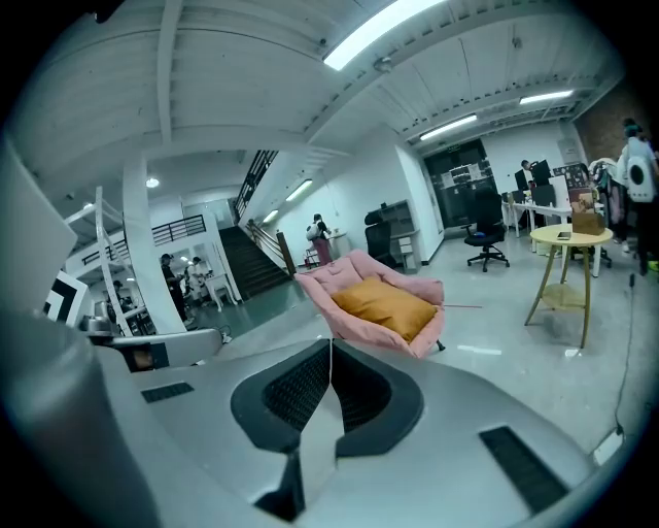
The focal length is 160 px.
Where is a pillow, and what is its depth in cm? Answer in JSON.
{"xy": [374, 301], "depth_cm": 80.4}
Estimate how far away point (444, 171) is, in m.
3.667
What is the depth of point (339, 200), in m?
3.686
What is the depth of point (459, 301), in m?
1.359
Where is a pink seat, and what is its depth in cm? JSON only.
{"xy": [323, 281], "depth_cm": 98.8}
